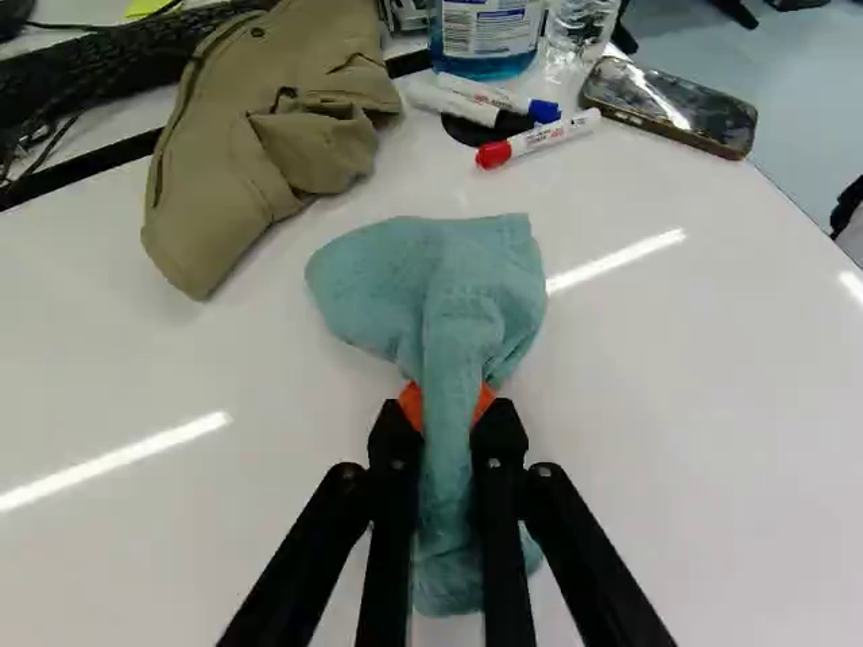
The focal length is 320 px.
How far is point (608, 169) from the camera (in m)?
0.282
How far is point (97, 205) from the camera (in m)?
0.273
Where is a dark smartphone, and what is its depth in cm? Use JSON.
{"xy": [672, 107], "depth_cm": 29.7}
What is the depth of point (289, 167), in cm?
24.9
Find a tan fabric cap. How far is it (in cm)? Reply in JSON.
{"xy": [270, 140], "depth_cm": 24.3}
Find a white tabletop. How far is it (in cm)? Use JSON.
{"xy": [700, 391], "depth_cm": 20.7}
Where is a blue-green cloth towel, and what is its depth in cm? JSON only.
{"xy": [444, 289], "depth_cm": 14.1}
